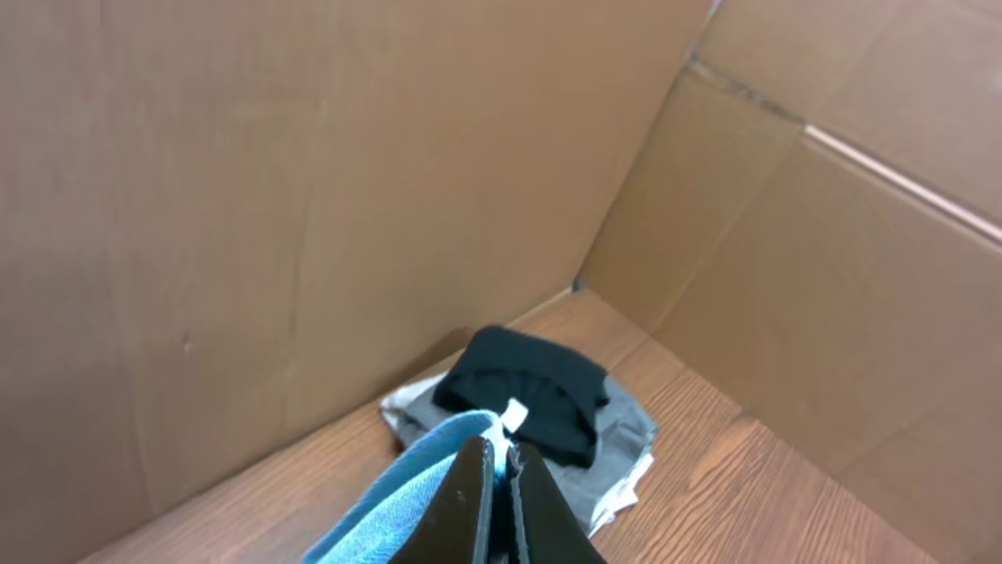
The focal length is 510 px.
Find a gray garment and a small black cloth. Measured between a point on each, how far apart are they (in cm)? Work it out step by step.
Gray garment: pixel (623, 423), depth ~ 68.9 cm
Small black cloth: pixel (512, 365), depth ~ 66.7 cm
Gap in the image plane ~ 17.2 cm
Depth gap = 68.9 - 66.7 = 2.2 cm
Straight-line distance = sqrt(gap in the image plane**2 + depth gap**2) = sqrt(17.2**2 + 2.2**2) = 17.3 cm
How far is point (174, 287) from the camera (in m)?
0.36
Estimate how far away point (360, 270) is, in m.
0.51
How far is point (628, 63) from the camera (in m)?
0.65
